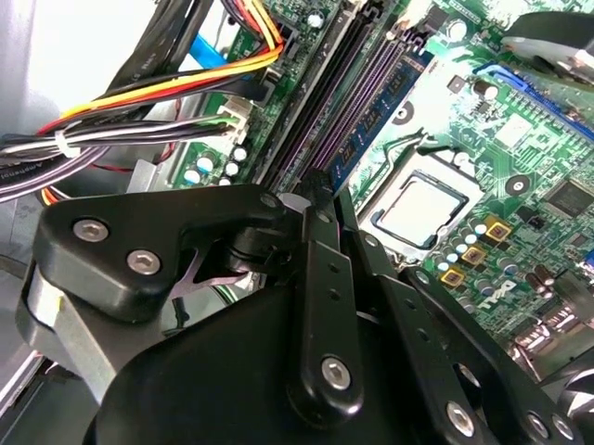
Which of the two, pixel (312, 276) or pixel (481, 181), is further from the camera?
pixel (481, 181)
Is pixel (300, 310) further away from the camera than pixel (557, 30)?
Nope.
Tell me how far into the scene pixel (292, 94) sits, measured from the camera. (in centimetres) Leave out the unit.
16.3
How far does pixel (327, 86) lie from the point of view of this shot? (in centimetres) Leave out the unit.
16.1
